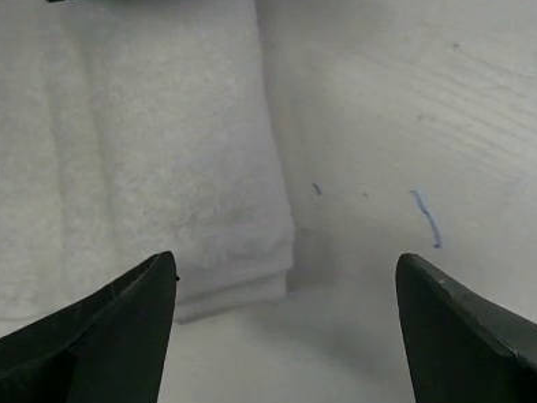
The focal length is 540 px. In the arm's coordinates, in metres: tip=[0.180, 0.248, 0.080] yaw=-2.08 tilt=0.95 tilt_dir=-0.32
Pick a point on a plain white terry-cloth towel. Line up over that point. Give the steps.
Plain white terry-cloth towel: pixel (34, 145)
Spot straight below the gripper: (330, 254)
Gap right in the picture ≈ -0.118 m
Gap up in the picture ≈ 0.044 m
Picture right, in the arm's axes = (cos(yaw), sin(yaw)) = (cos(-2.08), sin(-2.08)) = (-0.487, -0.873)
Picture up, in the arm's axes = (-sin(yaw), cos(yaw)) = (0.873, -0.487)
Move = gap right · picture right + gap up · picture up = -0.118 · (-0.487, -0.873) + 0.044 · (0.873, -0.487) = (0.096, 0.082) m
Goal = tip + move = (0.180, 0.248) + (0.096, 0.082) = (0.276, 0.330) m
Length of the move = √(0.096² + 0.082²) = 0.126 m
Lined up before moving (within 0.02 m)? 0.126 ≥ 0.02, so no
